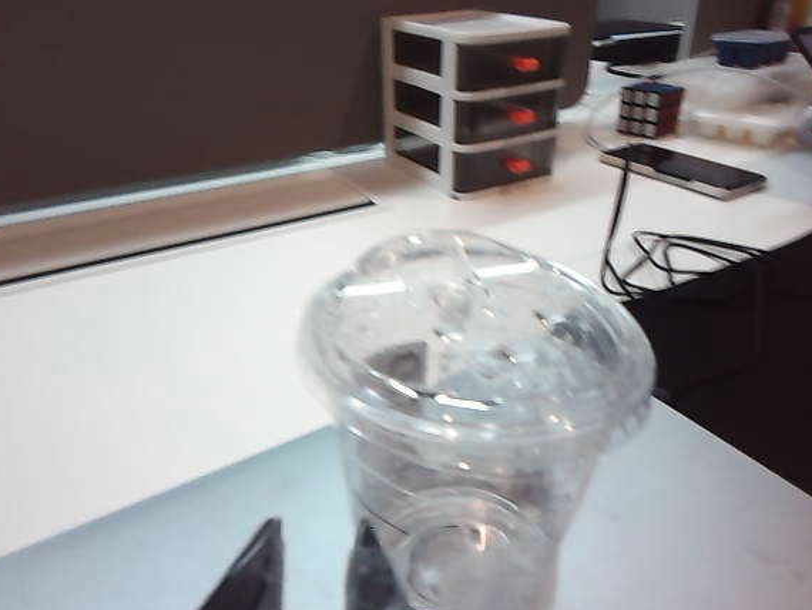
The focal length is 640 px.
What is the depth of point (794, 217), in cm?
60.2
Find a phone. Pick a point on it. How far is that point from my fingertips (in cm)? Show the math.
Where the fingertips would meet: pixel (319, 544), depth: about 9.5 cm
Phone: pixel (717, 180), depth: about 66.6 cm
Ahead = object depth - fingertip depth = 66.6 - 9.5 = 57.1 cm
Right of the fingertips: about 35.2 cm
Down from the fingertips: about -14.5 cm
Straight-line distance = sqrt(ahead^2 + right^2 + down^2) = sqrt(57.1^2 + 35.2^2 + (-14.5)^2) = 68.6 cm
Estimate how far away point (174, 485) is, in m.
0.318
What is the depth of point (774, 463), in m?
0.315
